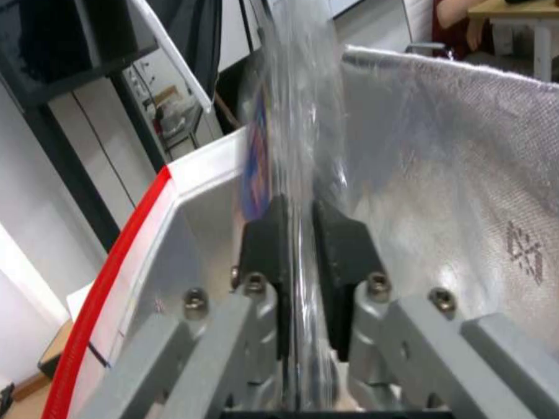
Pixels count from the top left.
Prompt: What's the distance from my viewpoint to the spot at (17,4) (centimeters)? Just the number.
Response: 58.9

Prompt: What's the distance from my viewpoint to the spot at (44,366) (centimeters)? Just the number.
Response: 60.0

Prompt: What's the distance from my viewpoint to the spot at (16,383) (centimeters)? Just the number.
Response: 70.0

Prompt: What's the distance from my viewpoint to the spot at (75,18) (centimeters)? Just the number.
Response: 74.6

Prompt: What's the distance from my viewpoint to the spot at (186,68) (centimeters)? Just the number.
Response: 101.3

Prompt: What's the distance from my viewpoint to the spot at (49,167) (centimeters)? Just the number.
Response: 76.4

